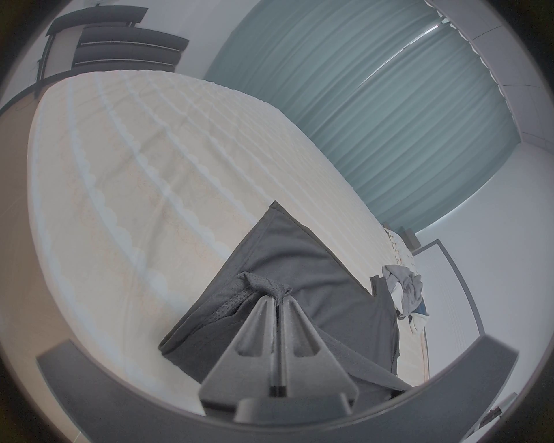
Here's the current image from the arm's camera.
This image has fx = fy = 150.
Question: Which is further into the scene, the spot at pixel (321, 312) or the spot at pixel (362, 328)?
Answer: The spot at pixel (362, 328).

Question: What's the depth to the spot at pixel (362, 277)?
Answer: 39.2 cm.

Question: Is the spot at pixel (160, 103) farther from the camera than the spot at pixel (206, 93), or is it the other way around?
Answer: The spot at pixel (206, 93).

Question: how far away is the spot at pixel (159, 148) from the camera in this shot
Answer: 18.1 cm.

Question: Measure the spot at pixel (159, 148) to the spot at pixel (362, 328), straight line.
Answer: 50.7 cm.

